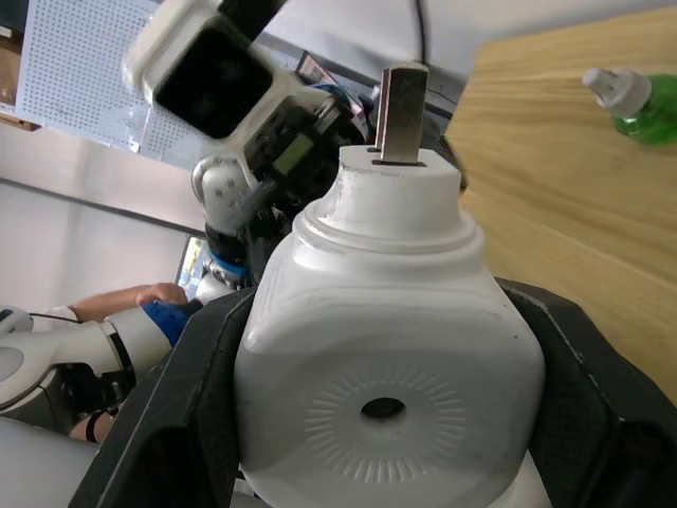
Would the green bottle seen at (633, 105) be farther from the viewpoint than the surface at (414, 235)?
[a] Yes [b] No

a

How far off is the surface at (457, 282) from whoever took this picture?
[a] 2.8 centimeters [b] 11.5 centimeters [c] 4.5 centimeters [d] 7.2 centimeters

d

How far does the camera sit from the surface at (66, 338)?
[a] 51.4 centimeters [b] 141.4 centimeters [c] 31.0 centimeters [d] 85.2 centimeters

c

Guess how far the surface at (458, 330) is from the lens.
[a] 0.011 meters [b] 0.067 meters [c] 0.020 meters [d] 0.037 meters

b

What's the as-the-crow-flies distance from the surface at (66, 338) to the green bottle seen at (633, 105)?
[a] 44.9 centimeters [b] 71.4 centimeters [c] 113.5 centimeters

a

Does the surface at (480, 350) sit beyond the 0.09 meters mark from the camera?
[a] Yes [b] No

b

